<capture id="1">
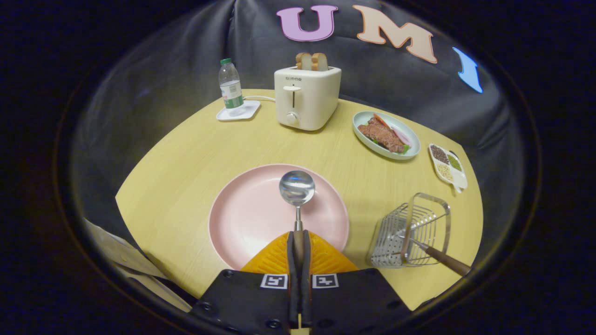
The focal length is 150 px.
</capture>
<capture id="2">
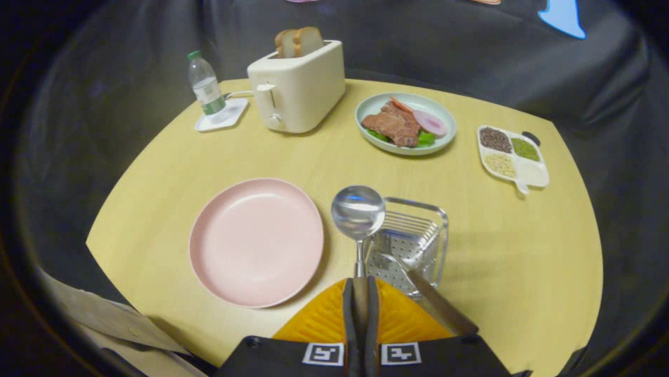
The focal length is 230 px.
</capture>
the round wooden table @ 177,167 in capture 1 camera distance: 31 cm.
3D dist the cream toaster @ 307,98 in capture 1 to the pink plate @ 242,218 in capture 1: 30 cm.
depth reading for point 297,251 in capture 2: 30 cm.
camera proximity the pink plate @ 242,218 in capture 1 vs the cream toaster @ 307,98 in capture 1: The pink plate.
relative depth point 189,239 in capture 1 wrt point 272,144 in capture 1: -15 cm.
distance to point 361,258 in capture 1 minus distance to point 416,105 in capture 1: -25 cm.
